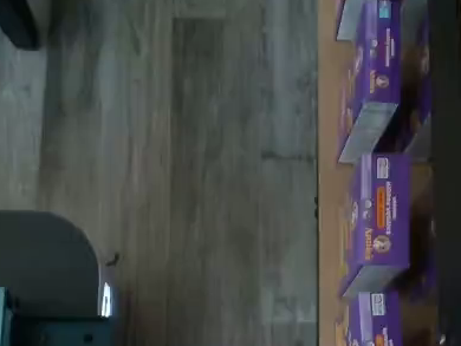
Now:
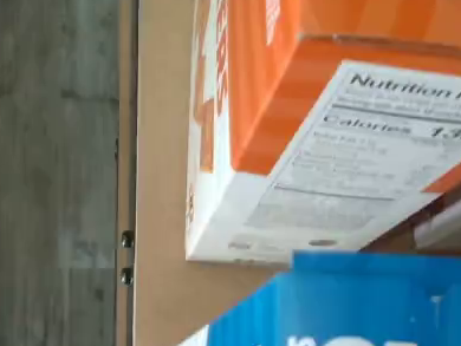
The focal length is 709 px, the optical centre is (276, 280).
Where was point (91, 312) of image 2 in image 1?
out of view
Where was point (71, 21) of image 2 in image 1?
[269, 86]
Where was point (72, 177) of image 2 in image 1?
[272, 235]
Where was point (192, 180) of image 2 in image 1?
out of view
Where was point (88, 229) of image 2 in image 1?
[287, 285]
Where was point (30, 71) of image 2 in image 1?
[233, 135]
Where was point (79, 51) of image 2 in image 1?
[277, 113]
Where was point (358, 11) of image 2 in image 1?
out of view
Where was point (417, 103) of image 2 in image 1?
out of view
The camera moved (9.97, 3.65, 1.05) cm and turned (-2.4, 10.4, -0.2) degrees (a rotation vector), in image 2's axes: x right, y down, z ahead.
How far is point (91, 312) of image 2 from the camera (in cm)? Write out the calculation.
In image 1: out of view, so can't triangulate
Depth ≈ 103.1 cm
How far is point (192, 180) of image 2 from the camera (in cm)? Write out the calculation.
In image 1: out of view, so can't triangulate
Depth ≈ 31.6 cm
